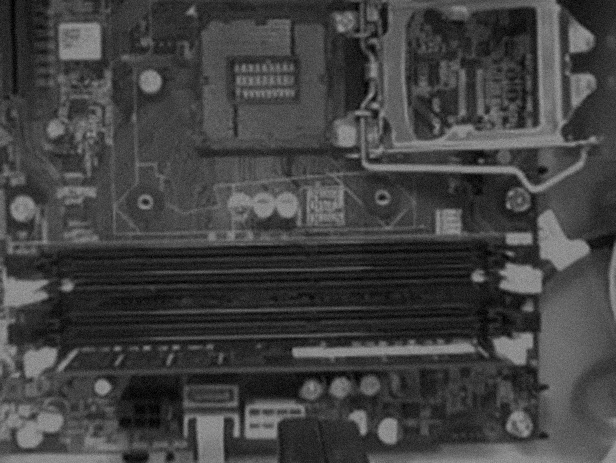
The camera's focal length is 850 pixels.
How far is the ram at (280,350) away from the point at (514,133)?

About 9.4 cm.

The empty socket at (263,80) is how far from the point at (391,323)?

About 8.6 cm.

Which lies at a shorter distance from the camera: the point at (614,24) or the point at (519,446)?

The point at (614,24).

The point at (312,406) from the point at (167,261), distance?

About 6.4 cm.

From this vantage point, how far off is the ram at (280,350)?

About 25.4 cm.

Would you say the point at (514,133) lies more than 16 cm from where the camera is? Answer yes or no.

Yes.

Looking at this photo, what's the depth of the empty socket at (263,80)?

About 26.2 cm.

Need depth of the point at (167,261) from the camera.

About 26.1 cm.

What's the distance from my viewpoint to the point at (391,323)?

About 26.7 cm.

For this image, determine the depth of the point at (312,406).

About 26.5 cm.

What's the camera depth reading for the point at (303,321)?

About 26.5 cm.

